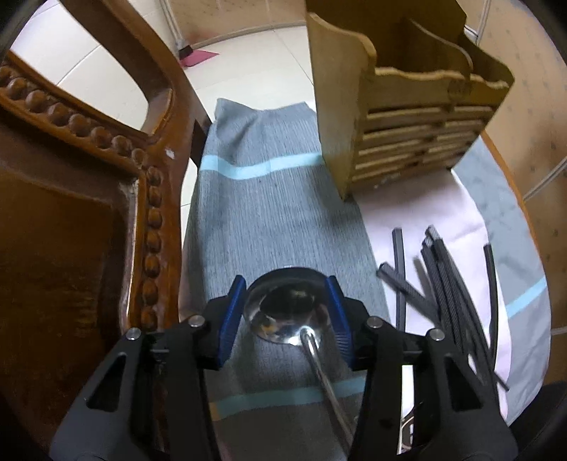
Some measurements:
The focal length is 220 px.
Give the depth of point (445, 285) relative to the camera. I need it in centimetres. About 13.6 centimetres
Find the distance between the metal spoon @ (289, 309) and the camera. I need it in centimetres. About 13.4 centimetres
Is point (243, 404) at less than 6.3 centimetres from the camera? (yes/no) No
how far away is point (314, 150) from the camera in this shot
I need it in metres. About 0.211 metres
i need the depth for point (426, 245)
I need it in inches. About 6.0 inches
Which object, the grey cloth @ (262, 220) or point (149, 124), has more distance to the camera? The grey cloth @ (262, 220)
